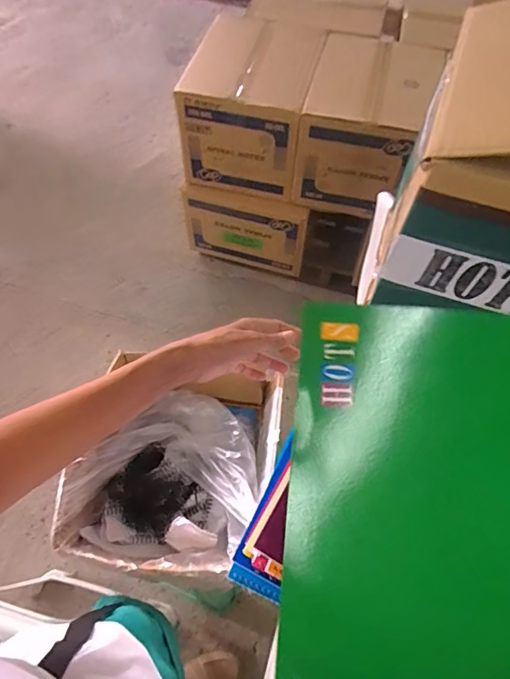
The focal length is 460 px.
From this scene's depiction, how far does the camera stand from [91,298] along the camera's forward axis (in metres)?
1.553

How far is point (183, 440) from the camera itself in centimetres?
72.1

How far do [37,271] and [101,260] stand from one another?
22.1 centimetres

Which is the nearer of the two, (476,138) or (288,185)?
(476,138)

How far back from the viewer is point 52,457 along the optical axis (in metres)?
0.402

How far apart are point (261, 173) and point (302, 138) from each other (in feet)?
0.549

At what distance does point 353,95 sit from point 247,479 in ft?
3.139

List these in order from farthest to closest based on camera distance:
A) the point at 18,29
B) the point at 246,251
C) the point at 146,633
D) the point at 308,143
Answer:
the point at 18,29, the point at 246,251, the point at 308,143, the point at 146,633

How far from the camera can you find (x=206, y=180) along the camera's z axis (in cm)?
127.3

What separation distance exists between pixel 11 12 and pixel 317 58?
1492 millimetres

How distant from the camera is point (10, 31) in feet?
6.270

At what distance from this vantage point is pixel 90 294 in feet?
5.129

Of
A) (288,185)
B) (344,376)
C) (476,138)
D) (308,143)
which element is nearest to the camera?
(344,376)

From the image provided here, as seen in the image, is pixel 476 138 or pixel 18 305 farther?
pixel 18 305

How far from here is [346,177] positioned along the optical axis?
1140mm

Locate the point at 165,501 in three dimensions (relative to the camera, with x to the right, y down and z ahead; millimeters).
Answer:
(-134, 244, 695)

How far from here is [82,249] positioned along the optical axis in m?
1.692

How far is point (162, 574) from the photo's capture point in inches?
22.05

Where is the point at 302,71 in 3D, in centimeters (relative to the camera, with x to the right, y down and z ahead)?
(11.4, -65.3, 112.3)

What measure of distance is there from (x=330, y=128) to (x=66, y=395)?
35.76 inches

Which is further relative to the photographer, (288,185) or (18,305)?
(18,305)

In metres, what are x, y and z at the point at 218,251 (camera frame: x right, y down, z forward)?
(-0.121, -0.291, 1.529)

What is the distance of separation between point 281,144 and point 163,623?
39.81 inches
